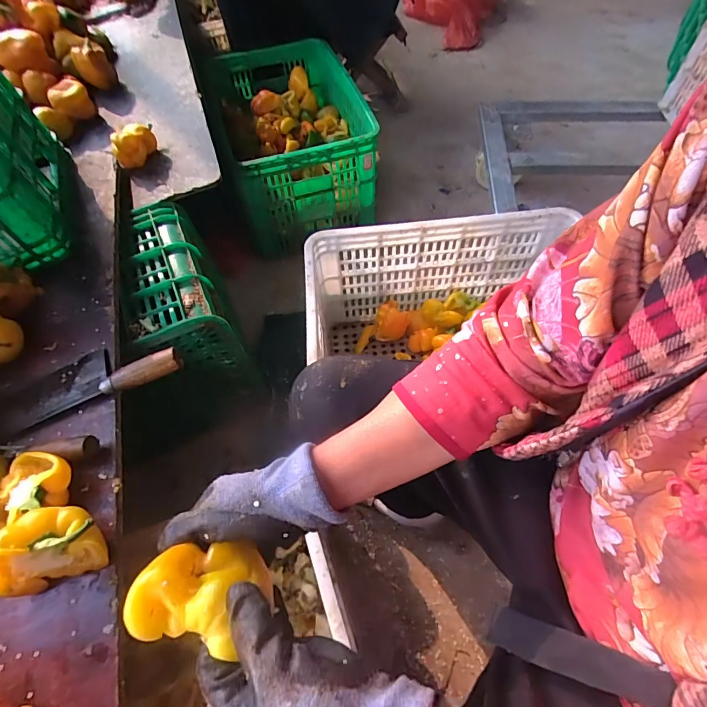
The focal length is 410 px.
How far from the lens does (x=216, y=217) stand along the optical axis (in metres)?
1.025

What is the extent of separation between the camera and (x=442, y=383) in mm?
323

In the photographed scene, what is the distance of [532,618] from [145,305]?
642 mm

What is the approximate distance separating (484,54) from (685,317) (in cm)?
247.3

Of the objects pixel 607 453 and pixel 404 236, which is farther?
pixel 404 236

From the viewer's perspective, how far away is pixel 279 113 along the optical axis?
116.0 centimetres

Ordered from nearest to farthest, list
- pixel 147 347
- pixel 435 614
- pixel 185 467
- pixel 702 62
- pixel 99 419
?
pixel 99 419, pixel 147 347, pixel 435 614, pixel 185 467, pixel 702 62

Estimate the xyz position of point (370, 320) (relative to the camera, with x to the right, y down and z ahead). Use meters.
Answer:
(0.042, -0.081, 1.032)

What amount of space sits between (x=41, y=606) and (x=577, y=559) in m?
0.516

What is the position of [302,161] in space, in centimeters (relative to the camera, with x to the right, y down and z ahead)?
(-11.6, -43.6, 93.8)

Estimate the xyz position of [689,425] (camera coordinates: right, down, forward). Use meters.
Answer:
(0.153, 0.033, 0.189)

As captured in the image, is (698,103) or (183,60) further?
(183,60)

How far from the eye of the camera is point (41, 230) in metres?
0.612

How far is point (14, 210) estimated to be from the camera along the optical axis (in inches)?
22.62

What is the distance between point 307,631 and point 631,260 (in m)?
0.605

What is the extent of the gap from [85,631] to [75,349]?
342 millimetres

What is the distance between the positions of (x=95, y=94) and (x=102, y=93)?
14 millimetres

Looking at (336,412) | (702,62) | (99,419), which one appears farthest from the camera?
(702,62)

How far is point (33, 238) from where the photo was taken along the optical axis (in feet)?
2.014

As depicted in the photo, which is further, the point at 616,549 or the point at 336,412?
the point at 336,412

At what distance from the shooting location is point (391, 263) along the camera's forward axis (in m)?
0.888

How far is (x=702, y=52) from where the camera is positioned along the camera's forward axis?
0.930 meters

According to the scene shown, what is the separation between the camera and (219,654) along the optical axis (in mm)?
268
